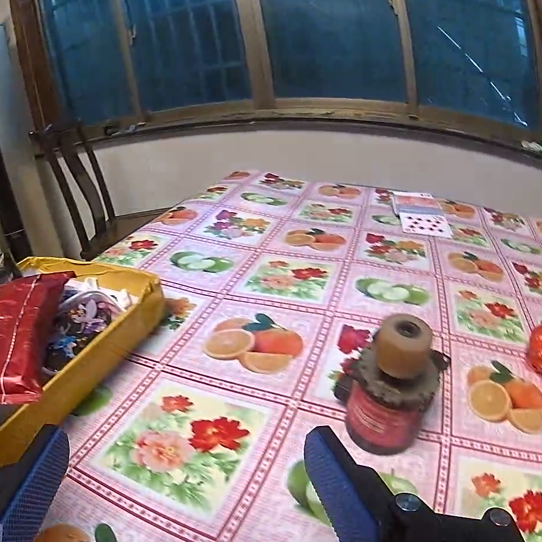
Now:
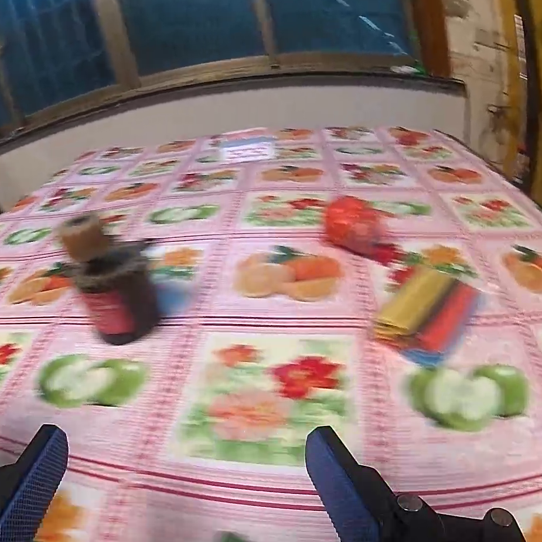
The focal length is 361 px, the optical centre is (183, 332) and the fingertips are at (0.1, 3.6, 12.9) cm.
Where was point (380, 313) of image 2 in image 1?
out of view
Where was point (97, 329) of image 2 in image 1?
[349, 429]
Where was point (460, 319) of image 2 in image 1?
out of view
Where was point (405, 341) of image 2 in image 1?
out of view
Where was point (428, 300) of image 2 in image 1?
out of view
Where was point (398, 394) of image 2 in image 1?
out of view
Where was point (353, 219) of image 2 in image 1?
out of view
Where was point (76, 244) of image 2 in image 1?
[405, 360]
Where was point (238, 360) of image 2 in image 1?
[487, 489]
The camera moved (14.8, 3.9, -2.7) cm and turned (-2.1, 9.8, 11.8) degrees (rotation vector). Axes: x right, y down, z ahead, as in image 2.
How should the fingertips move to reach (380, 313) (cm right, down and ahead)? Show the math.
Match in image 1: out of view, so can't triangulate
Depth ≈ 18.9 cm
Right of the camera ≈ 11.5 cm
Down from the camera ≈ -1.1 cm
From the fingertips = (right, down, depth) - fingertips = (11.5, -1.1, 18.9) - (0.1, 3.6, 12.9) = (11.4, -4.7, 6.0) cm
Between the fingers? no
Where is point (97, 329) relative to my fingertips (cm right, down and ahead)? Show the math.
Match in image 1: (349, 429)
Lens distortion: too large to triangulate
Depth ≈ 24.6 cm
Right of the camera = (x - centre x) × depth / focal length = (97 - 183) × 24.6 / 361 = -5.9 cm
Down from the camera = (y - centre y) × depth / focal length = (329 - 332) × 24.6 / 361 = -0.2 cm
From the fingertips = (right, down, depth) - fingertips = (-5.9, -0.2, 24.6) - (0.1, 3.6, 12.9) = (-6.0, -3.8, 11.7) cm
Between the fingers? no
